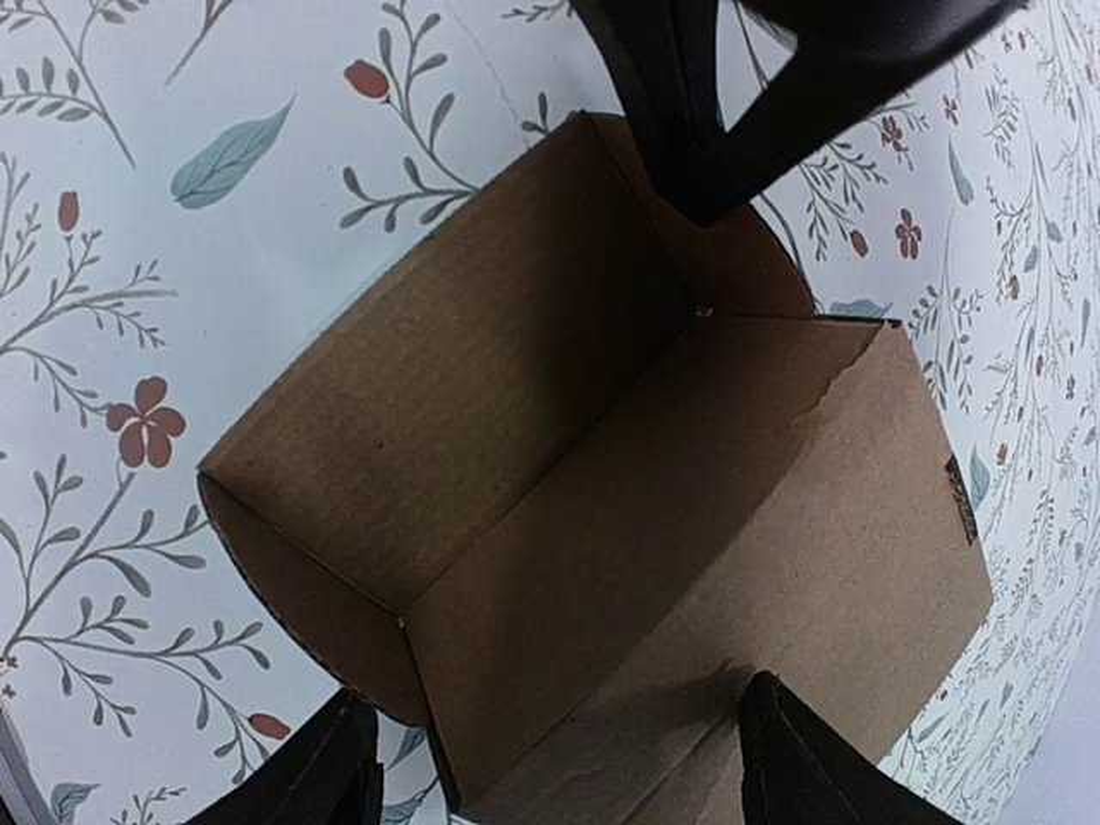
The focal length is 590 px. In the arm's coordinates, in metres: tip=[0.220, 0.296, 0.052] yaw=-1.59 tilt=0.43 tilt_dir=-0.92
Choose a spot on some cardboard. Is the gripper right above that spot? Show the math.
Cardboard: at (578, 480)
Where the gripper would land: (560, 711)
Gap right in the image: about 0.015 m
Gap up in the image: about 0.033 m
Image right, in the arm's axes = (cos(yaw), sin(yaw)) = (cos(-1.59), sin(-1.59)) = (-0.019, -1.000)
Image up, in the arm's axes = (-sin(yaw), cos(yaw)) = (1.000, -0.019)
Move = gap right * image right + gap up * image up = 0.015 * (-0.019, -1.000) + 0.033 * (1.000, -0.019) = (0.033, -0.016) m
New position = tip + move = (0.220, 0.296) + (0.033, -0.016) = (0.253, 0.280) m
Length of the move = sqrt(0.033^2 + (-0.016)^2) = 0.037 m
Lined up (within 0.02 m)? 0.037 >= 0.02, so no
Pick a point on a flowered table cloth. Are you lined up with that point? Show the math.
Flowered table cloth: at (219, 164)
Where the gripper would land: (560, 711)
Gap right in the image: about -0.055 m
Gap up in the image: about 0.102 m
Image right, in the arm's axes = (cos(yaw), sin(yaw)) = (cos(-1.59), sin(-1.59)) = (-0.019, -1.000)
Image up, in the arm's axes = (-sin(yaw), cos(yaw)) = (1.000, -0.019)
Move = gap right * image right + gap up * image up = -0.055 * (-0.019, -1.000) + 0.102 * (1.000, -0.019) = (0.103, 0.053) m
New position = tip + move = (0.220, 0.296) + (0.103, 0.053) = (0.323, 0.349) m
Length of the move = sqrt(0.103^2 + 0.053^2) = 0.116 m
Lined up (within 0.02 m)? 0.116 >= 0.02, so no
